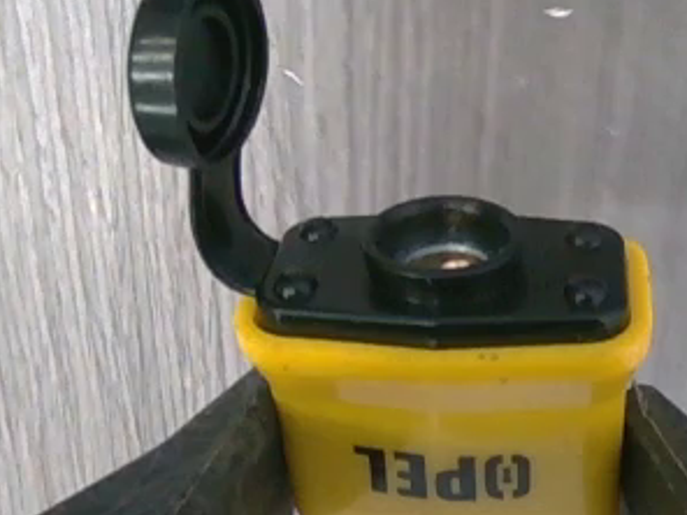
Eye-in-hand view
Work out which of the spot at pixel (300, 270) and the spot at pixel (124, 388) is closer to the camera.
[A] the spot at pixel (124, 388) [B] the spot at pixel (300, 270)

B

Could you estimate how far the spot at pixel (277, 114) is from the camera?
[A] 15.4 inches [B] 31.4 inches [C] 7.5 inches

C

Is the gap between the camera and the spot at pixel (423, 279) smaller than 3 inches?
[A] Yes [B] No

B

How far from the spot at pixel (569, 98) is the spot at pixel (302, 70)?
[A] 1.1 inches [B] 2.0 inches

B

